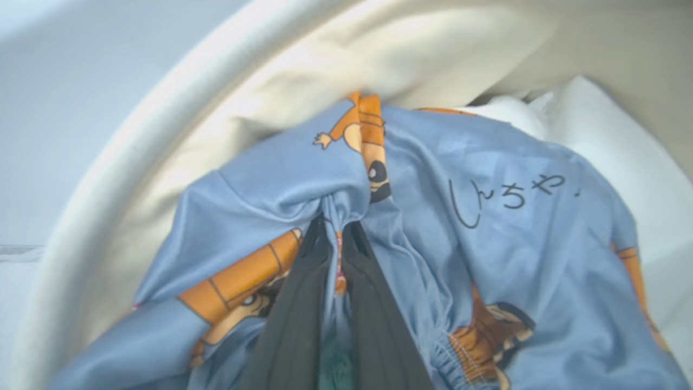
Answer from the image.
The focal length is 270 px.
Does the gap between the lens and the spot at (66, 168) exceed 30 centimetres?
Answer: No
